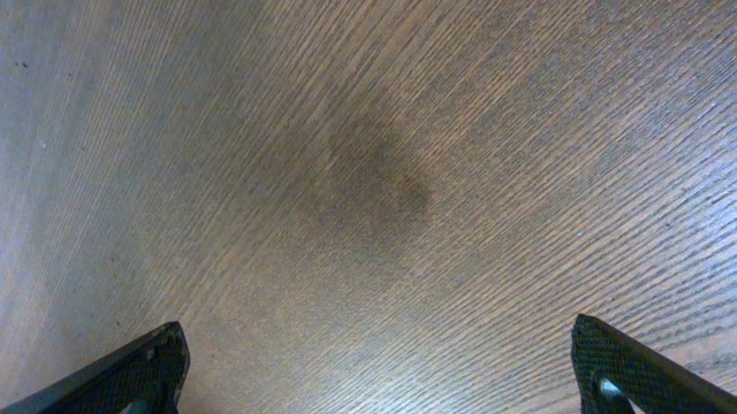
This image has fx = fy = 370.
> Which is nearer to us in this shot, the spot at x=124, y=305 or the spot at x=495, y=188?
The spot at x=495, y=188.
> distance from camera to the spot at x=538, y=322?
Approximately 16.4 cm.
> From the spot at x=215, y=62, how far is the spot at x=264, y=285?
Approximately 12.3 cm.
> camera to the spot at x=215, y=62 distance pls
Approximately 18.9 cm.
> What's the camera's distance to the spot at x=257, y=288?
Approximately 21.6 cm.
> At what distance from the camera does the spot at x=264, y=285 appear?
Approximately 21.4 cm.
> What's the depth of the spot at x=129, y=46 in this frame?
Approximately 20.5 cm.
